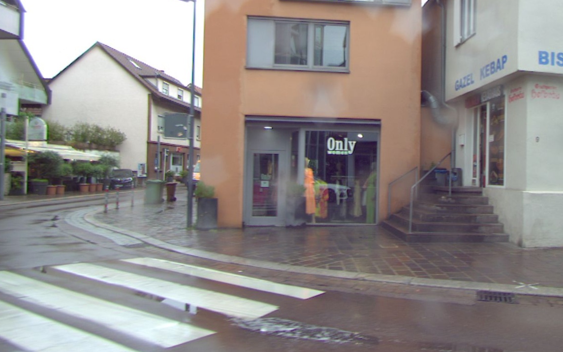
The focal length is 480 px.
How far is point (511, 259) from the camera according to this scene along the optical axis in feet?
32.1

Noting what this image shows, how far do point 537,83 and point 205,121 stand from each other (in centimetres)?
821

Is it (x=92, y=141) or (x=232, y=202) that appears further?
(x=92, y=141)

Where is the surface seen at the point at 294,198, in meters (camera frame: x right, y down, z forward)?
(0.37, 0.58, 13.04)

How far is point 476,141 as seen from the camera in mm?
12442

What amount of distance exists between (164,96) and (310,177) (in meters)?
30.4

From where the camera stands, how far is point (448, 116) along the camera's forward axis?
44.1ft

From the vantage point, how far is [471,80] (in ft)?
36.7

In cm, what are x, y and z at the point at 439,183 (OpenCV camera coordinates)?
(402, 18, 1195)

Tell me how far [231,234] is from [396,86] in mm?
5958

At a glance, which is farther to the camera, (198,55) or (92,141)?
(92,141)

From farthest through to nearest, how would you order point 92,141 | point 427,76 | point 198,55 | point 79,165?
point 92,141
point 79,165
point 427,76
point 198,55

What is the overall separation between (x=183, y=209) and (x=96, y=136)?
2684 cm

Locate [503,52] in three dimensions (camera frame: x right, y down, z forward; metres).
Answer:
(4.60, -2.46, 9.57)

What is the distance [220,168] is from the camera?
13.2m

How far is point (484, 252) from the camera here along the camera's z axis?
10333mm

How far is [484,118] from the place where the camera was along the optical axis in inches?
445

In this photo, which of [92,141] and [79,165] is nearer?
[79,165]

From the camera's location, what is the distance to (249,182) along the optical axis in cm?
1401

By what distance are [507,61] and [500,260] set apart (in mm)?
4049

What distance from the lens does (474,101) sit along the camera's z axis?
41.0 ft

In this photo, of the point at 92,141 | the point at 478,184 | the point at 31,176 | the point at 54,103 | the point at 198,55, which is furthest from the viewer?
the point at 54,103

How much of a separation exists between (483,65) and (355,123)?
3.93m
